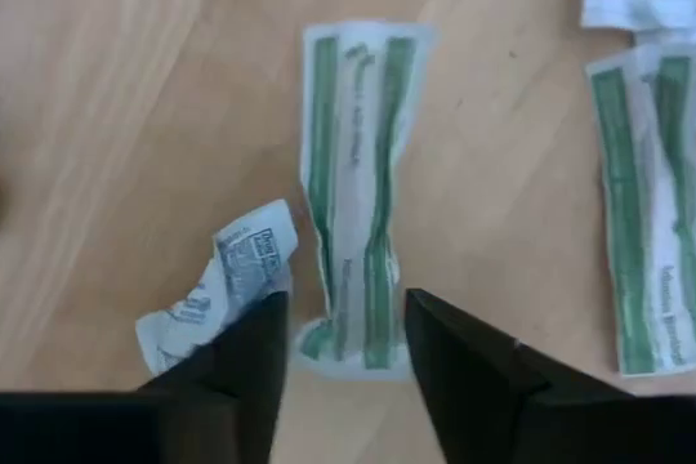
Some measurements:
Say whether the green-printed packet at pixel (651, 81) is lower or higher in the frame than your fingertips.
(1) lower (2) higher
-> (2)
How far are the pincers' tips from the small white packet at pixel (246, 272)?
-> 2.7 centimetres
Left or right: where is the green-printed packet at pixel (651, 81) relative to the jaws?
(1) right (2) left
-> (1)
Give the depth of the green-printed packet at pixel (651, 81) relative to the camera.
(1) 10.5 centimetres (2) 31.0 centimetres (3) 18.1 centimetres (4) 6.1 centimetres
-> (1)
